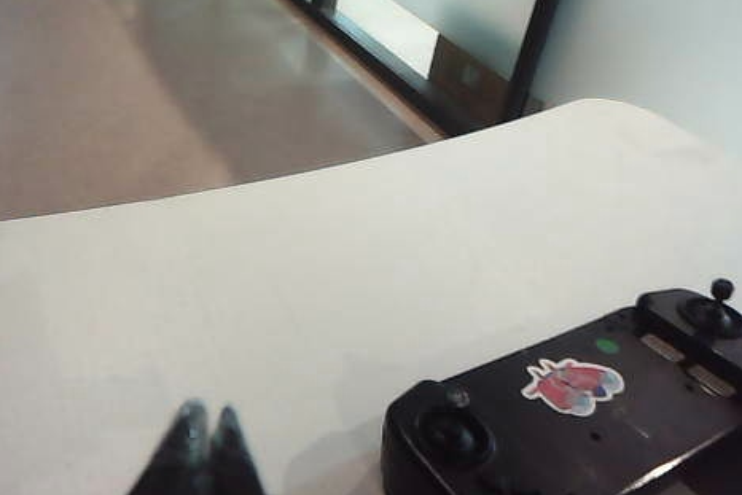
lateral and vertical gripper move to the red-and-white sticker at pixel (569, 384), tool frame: right: 0.14 meters, down: 0.18 meters
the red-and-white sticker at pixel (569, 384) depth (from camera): 0.33 meters
